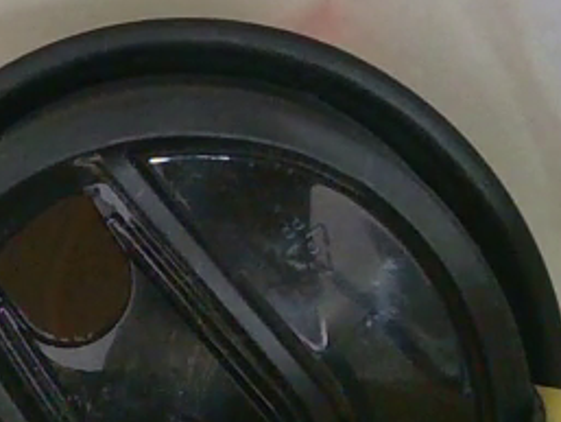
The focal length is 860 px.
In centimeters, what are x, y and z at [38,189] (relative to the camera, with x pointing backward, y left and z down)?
(-8.3, 2.4, -0.2)

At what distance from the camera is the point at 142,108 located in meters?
0.084

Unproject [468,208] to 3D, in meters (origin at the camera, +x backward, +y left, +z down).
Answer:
(-0.099, -0.021, 0.000)

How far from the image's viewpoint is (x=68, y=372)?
0.086m

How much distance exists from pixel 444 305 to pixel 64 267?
0.038m

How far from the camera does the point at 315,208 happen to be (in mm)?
88

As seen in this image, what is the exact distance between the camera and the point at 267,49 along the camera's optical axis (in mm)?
93

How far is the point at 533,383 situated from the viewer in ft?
0.315

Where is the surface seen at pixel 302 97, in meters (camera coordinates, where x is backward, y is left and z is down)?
(-0.091, -0.002, -0.012)

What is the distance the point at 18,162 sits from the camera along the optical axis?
0.267 feet

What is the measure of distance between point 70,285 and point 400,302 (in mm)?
33

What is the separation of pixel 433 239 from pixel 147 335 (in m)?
0.030

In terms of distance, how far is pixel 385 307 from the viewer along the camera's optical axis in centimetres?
8.9

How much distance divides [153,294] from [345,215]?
21 mm

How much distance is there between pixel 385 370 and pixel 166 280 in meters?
0.024

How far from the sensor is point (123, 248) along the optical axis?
8.6 centimetres

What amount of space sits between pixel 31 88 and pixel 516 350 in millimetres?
58

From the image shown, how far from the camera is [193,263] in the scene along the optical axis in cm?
8.5
